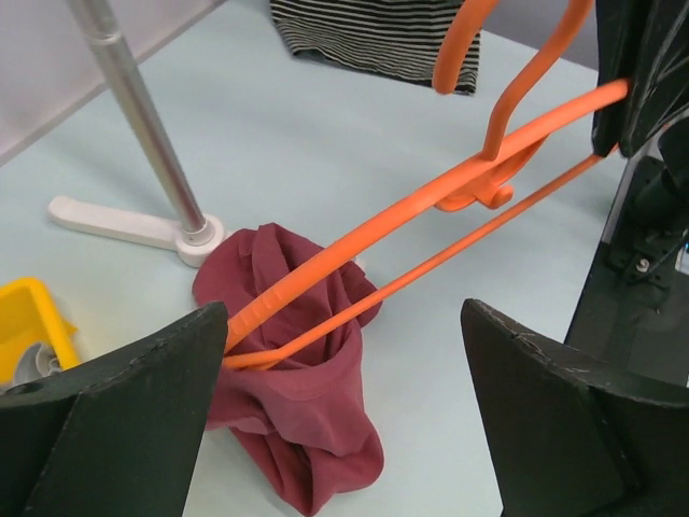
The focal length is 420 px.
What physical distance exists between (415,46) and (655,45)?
526 millimetres

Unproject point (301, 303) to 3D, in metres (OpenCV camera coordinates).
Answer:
(-0.041, 0.037, 0.375)

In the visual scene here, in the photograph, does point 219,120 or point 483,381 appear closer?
point 483,381

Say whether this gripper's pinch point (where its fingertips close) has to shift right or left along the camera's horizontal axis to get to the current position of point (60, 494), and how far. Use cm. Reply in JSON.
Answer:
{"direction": "left", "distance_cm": 4.5}

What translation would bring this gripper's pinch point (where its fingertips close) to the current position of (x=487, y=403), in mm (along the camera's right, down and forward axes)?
(43, 24, -26)

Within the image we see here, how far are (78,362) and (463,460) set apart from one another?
0.36m

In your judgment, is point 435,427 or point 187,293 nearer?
point 435,427

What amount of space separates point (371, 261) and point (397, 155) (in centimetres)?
16.8

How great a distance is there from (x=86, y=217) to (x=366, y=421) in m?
0.39

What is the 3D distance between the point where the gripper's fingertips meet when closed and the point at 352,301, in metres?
0.29

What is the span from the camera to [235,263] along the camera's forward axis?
455 millimetres

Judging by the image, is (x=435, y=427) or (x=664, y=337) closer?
(x=435, y=427)

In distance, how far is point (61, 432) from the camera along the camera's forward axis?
0.212 ft

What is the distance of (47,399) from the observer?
2.64 inches

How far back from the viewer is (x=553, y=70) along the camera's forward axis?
0.67 metres

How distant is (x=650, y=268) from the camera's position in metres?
0.48

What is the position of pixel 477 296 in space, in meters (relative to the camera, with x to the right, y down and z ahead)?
(0.143, 0.039, 0.466)

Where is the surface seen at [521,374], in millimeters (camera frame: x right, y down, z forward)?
(41, 27, 99)

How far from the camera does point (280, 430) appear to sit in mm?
328

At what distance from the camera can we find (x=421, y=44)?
0.66 m

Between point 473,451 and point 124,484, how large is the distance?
36.9 cm

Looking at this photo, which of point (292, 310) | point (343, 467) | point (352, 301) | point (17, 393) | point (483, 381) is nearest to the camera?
point (17, 393)

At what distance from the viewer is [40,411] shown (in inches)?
2.38

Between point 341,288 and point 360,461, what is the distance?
0.479 feet

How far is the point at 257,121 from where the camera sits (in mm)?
590

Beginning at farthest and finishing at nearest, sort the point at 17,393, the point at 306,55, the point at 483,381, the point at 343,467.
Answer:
the point at 306,55, the point at 343,467, the point at 483,381, the point at 17,393

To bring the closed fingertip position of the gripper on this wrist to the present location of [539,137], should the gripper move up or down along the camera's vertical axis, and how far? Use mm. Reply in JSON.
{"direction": "up", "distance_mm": 73}
